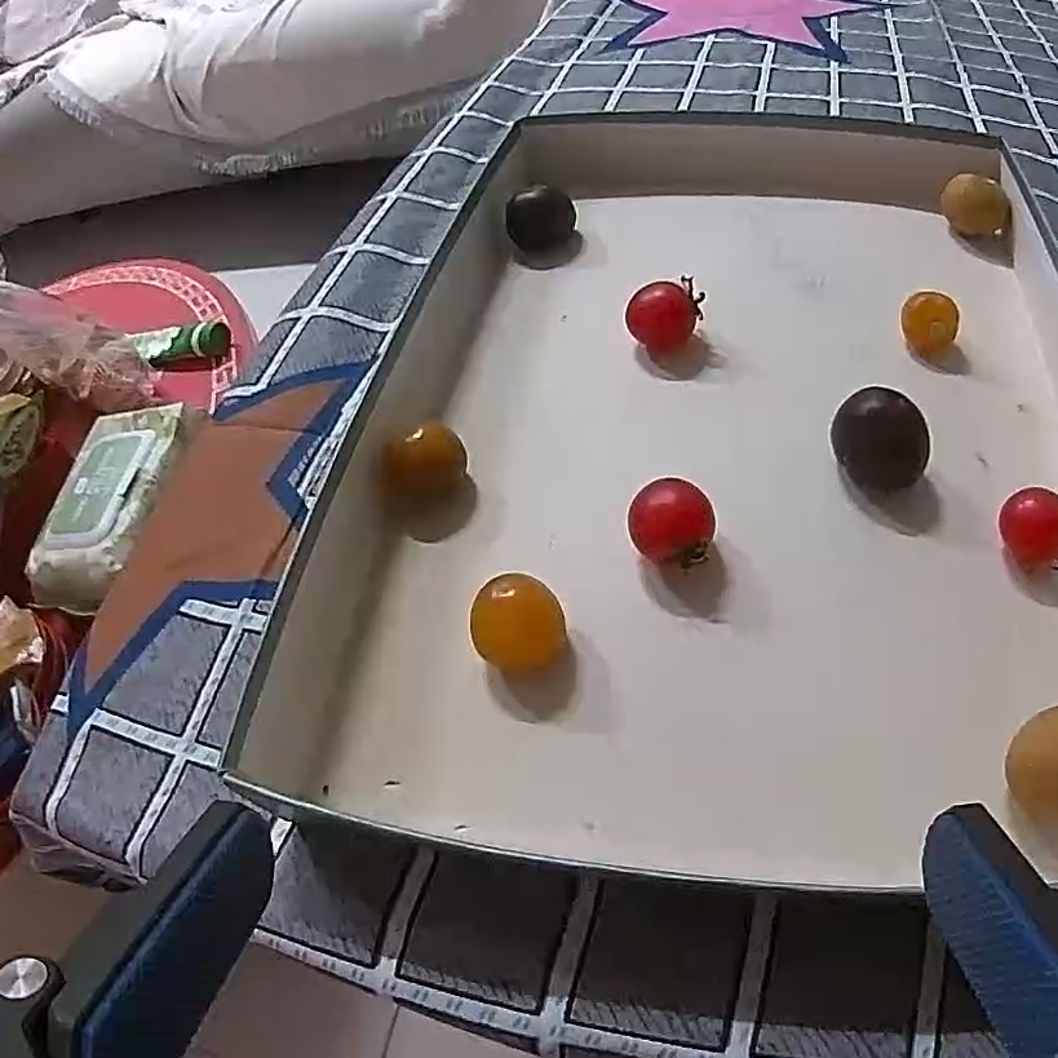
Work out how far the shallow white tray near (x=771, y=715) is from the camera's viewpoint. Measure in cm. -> The shallow white tray near (x=771, y=715) sits about 18.3 centimetres away.
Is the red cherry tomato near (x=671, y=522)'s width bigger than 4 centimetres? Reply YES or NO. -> NO
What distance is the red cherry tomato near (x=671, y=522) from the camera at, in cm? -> Roughly 19.5 centimetres from the viewpoint.
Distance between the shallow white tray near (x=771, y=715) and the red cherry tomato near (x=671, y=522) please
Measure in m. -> It's about 0.053 metres.
